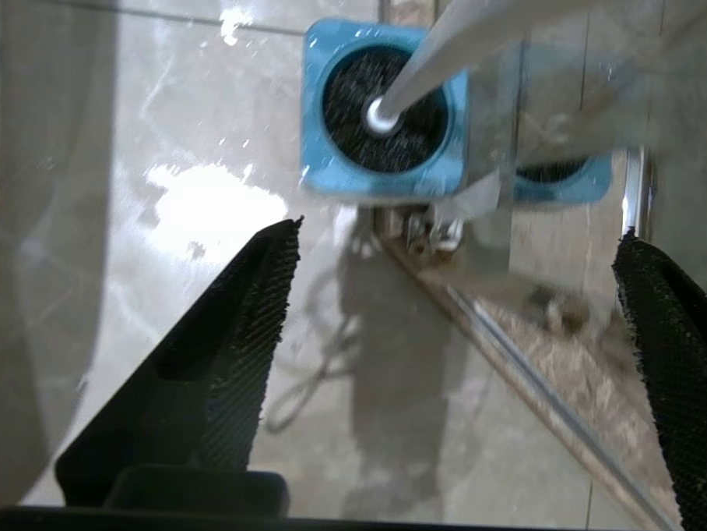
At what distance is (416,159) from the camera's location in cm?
30.0

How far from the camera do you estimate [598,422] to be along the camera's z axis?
0.475m

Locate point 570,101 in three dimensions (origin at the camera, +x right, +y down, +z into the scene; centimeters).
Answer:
(20.5, -15.6, 45.7)

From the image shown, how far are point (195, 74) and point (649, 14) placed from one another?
1.403ft

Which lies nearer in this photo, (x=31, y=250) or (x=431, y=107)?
(x=431, y=107)

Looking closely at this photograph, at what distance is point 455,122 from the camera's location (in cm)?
29.5

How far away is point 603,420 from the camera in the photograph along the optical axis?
47.6cm

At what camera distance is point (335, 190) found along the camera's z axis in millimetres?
298

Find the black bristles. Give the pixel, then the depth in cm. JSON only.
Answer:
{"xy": [352, 85], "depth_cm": 29.1}

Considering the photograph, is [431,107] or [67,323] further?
[67,323]

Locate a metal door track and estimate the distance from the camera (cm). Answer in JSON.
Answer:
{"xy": [526, 367], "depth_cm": 45.4}

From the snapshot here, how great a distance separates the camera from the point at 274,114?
45.3 centimetres

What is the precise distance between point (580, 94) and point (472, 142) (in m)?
0.232

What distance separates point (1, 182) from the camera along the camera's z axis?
1.474 ft

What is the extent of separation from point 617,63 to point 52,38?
1.646ft

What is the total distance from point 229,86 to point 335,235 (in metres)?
0.159

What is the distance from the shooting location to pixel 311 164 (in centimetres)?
29.5

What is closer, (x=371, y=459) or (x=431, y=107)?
(x=431, y=107)

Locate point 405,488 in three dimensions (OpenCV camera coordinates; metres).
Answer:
(0.053, 0.227, 0.509)
